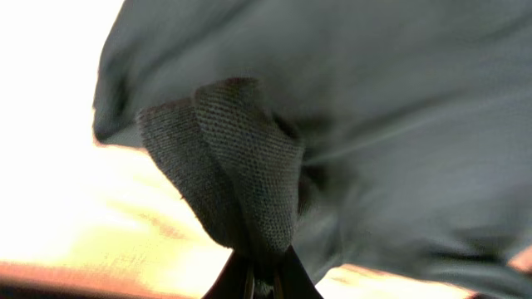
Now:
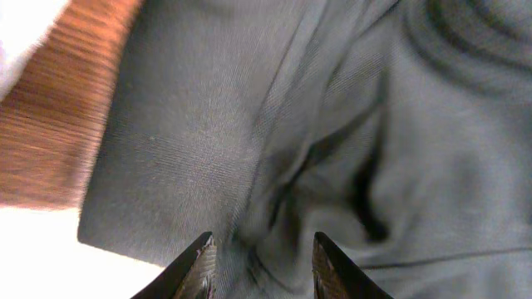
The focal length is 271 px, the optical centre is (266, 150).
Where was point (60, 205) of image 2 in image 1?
out of view
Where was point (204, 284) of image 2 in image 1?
on the gripper
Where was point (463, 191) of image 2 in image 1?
out of view
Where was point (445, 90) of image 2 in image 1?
out of view
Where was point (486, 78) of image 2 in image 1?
out of view
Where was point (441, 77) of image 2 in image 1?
out of view
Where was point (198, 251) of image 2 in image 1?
on the gripper
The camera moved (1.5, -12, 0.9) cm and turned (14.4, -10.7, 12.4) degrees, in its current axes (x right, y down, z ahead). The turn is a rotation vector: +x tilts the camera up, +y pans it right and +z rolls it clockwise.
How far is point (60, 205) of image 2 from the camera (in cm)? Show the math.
Match in image 1: out of view, so can't triangulate
Depth ≈ 11.9 cm
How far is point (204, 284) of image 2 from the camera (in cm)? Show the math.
Match in image 1: it moves with the camera, so can't triangulate
Depth ≈ 8.0 cm
